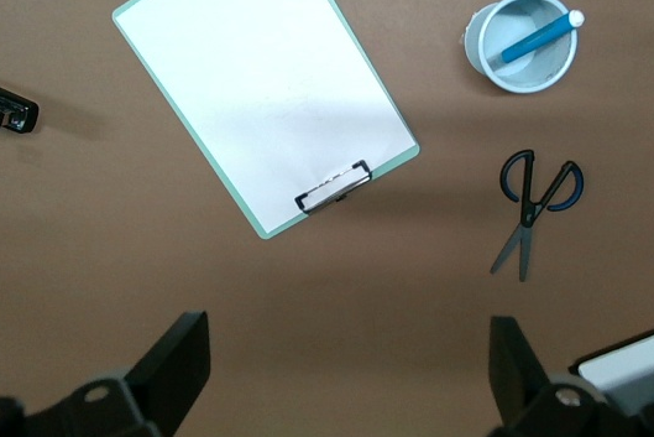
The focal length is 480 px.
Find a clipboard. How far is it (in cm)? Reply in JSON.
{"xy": [242, 38], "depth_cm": 52.9}
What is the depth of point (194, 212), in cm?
57.6
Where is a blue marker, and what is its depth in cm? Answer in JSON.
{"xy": [573, 20], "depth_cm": 41.1}
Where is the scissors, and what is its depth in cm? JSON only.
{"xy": [532, 209], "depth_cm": 56.5}
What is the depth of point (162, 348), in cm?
12.5
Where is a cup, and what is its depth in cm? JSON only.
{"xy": [550, 57], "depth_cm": 47.4}
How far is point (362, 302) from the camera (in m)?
0.600
